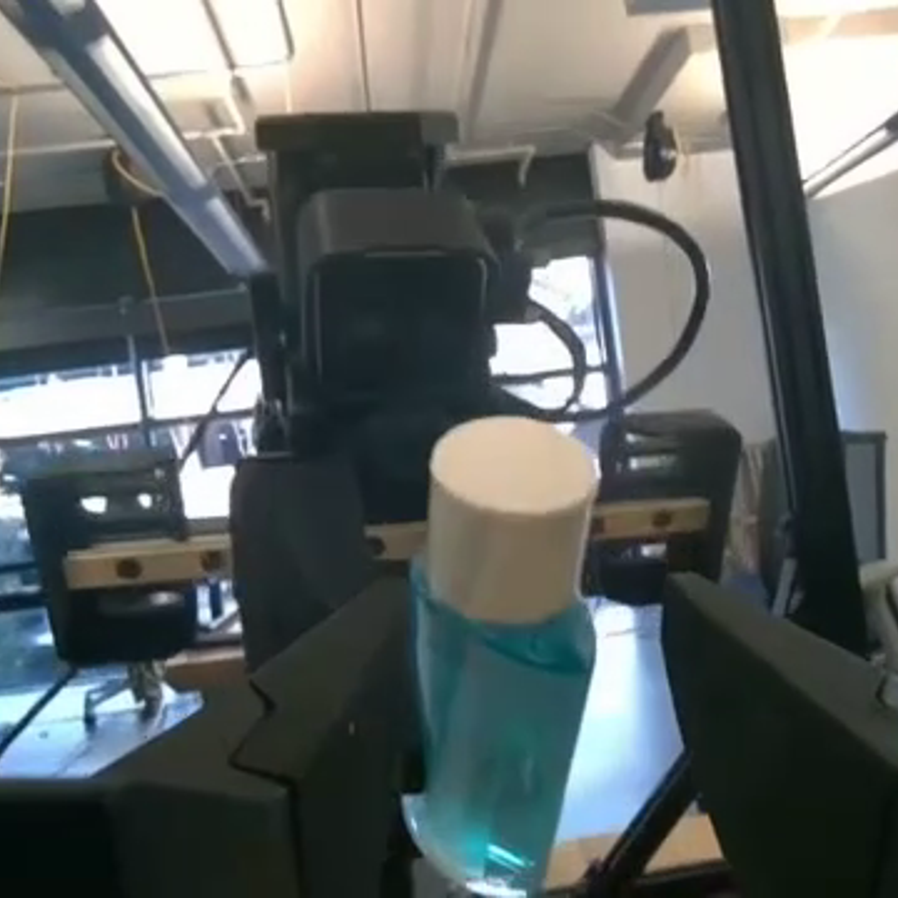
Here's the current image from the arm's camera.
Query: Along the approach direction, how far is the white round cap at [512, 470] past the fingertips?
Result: 7 millimeters along the approach axis.
